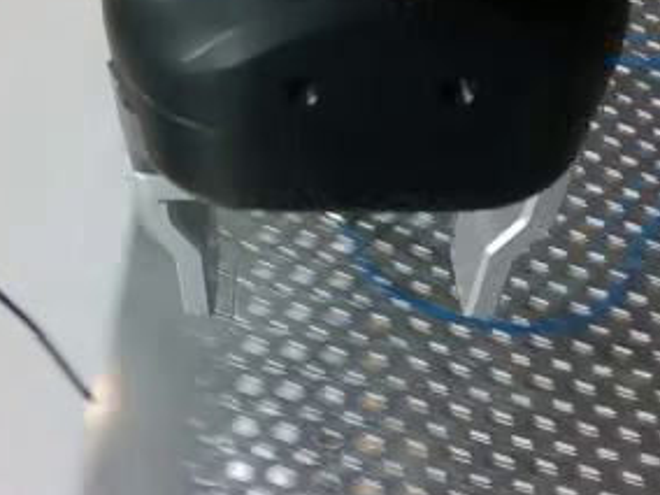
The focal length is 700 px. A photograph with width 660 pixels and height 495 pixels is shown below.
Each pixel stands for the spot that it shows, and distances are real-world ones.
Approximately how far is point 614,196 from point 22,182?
0.321 m

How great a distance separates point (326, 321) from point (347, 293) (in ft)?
0.061

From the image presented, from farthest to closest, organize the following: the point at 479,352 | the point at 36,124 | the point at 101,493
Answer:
the point at 36,124 → the point at 479,352 → the point at 101,493

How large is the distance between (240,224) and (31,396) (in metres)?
0.135

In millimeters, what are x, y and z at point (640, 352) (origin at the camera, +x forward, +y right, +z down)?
(364, 155, 53)

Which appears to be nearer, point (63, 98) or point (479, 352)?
point (479, 352)

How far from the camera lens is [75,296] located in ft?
1.162

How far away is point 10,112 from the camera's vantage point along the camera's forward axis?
0.390 meters

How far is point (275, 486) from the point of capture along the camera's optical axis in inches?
12.90

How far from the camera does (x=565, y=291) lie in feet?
1.226

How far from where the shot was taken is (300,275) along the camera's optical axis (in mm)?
366

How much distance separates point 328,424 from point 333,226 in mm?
104

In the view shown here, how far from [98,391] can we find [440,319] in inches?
6.85

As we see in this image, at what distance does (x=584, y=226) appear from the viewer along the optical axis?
0.388m

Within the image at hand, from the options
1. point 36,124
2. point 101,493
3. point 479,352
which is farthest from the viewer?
point 36,124

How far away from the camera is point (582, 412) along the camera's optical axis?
351 millimetres

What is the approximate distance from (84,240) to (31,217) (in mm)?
32

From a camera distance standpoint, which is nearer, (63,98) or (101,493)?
(101,493)

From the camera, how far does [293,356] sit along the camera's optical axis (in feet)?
1.150

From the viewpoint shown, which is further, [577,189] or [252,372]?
[577,189]

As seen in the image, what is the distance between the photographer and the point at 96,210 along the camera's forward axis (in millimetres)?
372

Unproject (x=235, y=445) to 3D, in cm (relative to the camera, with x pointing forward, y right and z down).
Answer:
(33.3, -4.5, 9.4)

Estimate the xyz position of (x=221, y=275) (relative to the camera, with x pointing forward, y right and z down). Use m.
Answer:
(0.363, -0.056, 0.014)
